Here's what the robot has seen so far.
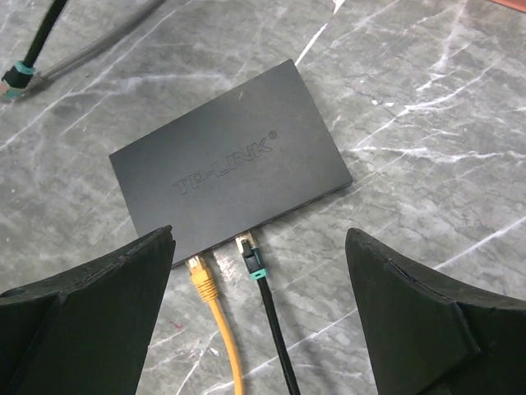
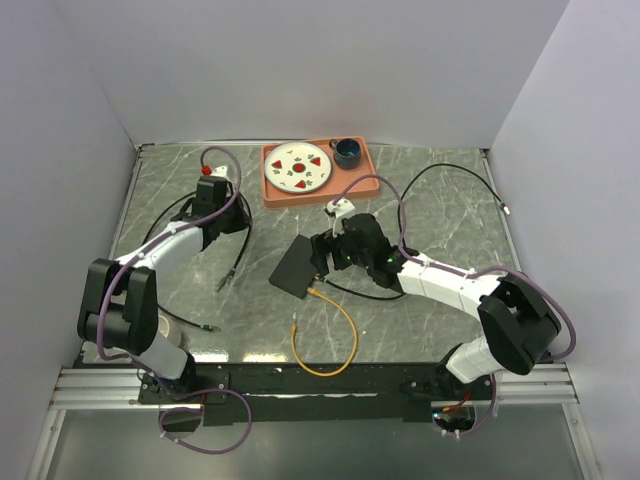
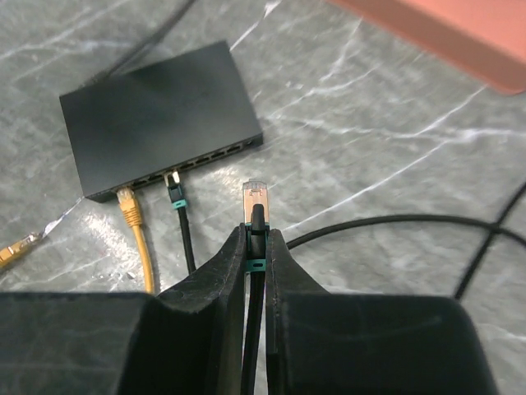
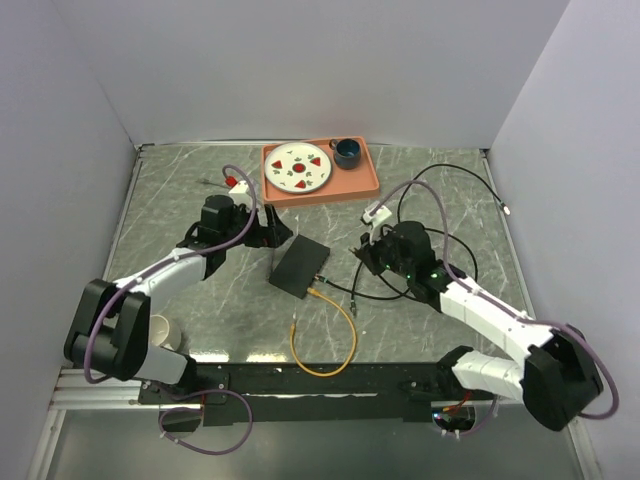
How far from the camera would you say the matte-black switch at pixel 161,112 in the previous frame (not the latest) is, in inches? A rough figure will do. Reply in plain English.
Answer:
Close to 11 inches.
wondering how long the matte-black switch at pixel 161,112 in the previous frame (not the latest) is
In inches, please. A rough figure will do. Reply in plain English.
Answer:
It comes to about 6 inches.
